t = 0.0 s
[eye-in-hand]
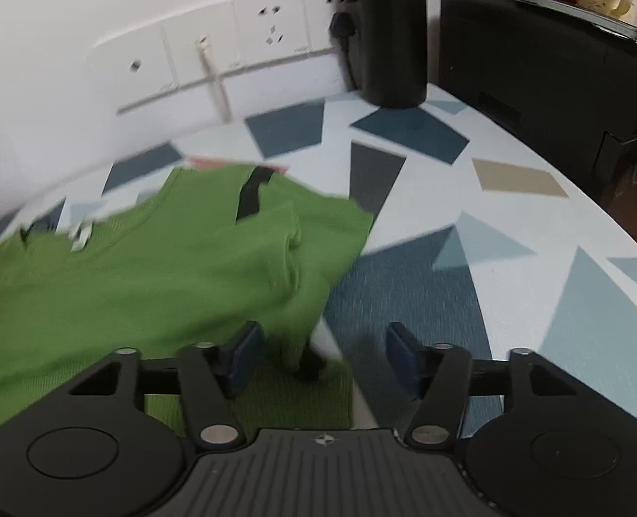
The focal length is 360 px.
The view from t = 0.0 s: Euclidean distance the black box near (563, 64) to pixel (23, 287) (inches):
20.1
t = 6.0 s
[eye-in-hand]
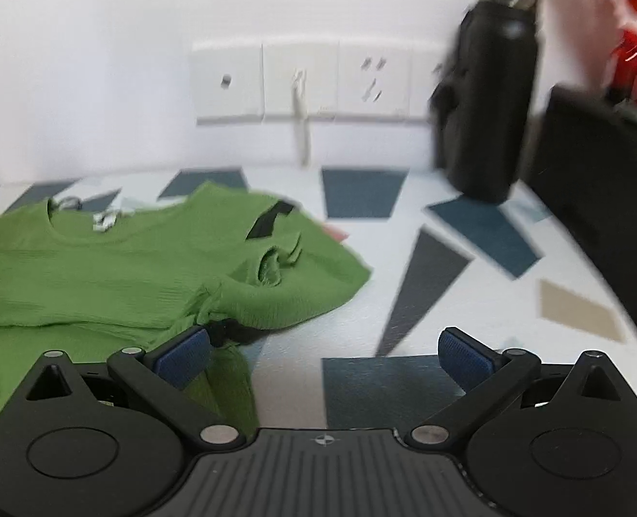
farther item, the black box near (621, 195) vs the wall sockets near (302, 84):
wall sockets
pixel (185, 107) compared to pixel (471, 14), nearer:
pixel (471, 14)
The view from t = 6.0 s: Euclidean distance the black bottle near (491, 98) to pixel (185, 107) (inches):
13.5
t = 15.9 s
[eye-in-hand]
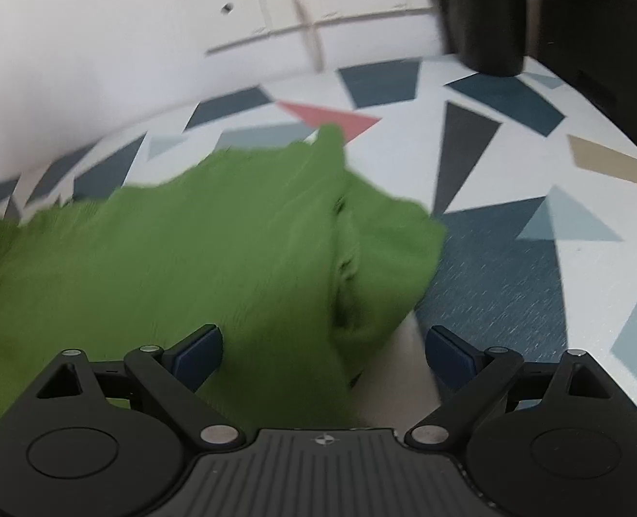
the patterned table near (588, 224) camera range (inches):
7.4
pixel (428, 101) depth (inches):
12.2
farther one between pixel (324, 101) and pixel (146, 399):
pixel (324, 101)
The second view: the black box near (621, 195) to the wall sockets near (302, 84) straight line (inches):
14.0
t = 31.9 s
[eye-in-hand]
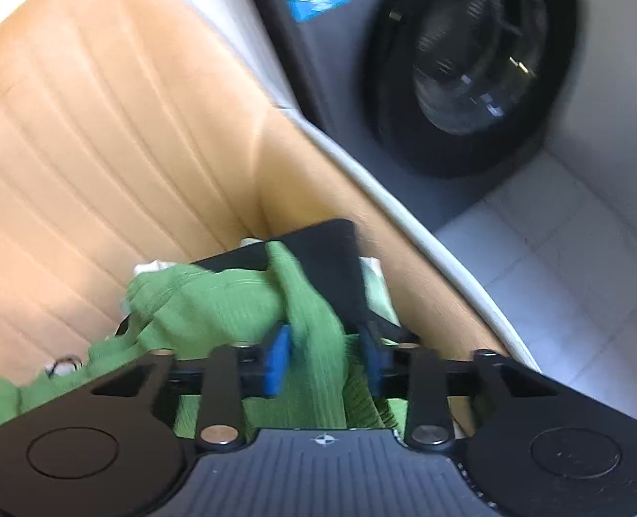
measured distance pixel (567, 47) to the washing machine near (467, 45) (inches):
9.1
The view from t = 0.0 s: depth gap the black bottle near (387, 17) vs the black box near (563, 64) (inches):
2.7
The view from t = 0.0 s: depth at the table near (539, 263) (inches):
8.5
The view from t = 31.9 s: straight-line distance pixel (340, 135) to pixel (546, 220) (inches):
24.8
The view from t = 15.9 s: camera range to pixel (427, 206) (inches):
8.9
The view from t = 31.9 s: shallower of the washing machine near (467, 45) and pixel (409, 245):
pixel (409, 245)
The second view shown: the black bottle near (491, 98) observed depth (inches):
11.8
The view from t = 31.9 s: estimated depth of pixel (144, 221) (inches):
14.4
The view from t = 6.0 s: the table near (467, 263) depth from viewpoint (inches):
11.1
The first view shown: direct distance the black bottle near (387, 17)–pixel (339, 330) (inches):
12.6
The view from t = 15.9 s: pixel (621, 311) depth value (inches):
5.8
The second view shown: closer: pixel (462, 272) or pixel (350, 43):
pixel (462, 272)
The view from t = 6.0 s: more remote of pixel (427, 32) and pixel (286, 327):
pixel (427, 32)
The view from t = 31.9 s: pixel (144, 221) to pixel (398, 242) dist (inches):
11.5
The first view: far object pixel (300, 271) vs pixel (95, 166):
pixel (95, 166)
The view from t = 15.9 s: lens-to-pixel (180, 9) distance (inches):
12.8
